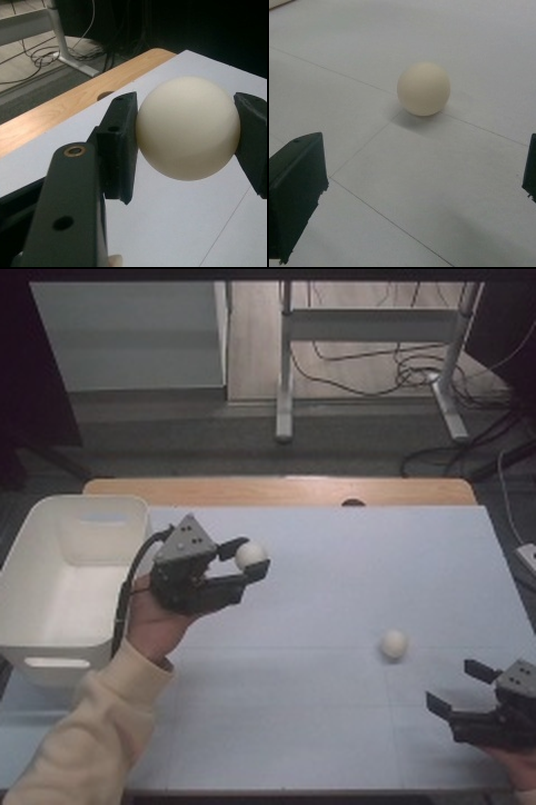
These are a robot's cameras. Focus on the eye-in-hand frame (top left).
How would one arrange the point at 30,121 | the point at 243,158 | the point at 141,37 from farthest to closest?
the point at 141,37 → the point at 30,121 → the point at 243,158

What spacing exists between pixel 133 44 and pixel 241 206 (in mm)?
1725

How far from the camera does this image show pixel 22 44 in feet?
7.711

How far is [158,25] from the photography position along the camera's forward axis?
1546 millimetres

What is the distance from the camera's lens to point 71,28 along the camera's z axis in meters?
1.974

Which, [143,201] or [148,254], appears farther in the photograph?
[143,201]

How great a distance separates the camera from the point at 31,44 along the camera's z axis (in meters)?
2.342

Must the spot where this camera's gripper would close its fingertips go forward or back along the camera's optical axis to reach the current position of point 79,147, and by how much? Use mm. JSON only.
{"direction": "back", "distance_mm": 25}

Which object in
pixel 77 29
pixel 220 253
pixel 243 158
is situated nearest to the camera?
pixel 243 158

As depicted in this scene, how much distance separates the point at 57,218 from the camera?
55 mm

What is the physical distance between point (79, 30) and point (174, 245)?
1994 millimetres

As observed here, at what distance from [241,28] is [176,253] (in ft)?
3.870

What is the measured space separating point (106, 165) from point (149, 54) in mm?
605

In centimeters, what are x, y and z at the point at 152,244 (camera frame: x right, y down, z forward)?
(2.0, 12.0, 26.0)

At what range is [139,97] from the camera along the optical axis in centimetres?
46.2

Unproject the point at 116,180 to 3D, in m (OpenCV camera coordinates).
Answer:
(-0.006, 0.016, 0.086)

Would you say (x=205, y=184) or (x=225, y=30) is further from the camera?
(x=225, y=30)

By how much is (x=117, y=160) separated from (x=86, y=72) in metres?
1.896

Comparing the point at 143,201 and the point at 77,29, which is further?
the point at 77,29

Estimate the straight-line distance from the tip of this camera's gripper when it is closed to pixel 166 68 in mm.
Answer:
463

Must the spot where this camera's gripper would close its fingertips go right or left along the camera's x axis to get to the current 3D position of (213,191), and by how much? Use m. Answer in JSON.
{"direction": "right", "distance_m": 0.082}

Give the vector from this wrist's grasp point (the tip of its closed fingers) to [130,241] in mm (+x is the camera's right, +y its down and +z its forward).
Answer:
(-23, 122, 158)

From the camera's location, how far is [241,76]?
1.663 ft

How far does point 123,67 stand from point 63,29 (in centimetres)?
164.6

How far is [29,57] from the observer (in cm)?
217.2

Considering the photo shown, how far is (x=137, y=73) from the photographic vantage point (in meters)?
0.574

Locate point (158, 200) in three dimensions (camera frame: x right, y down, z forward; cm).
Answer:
(3.2, 8.3, 29.8)
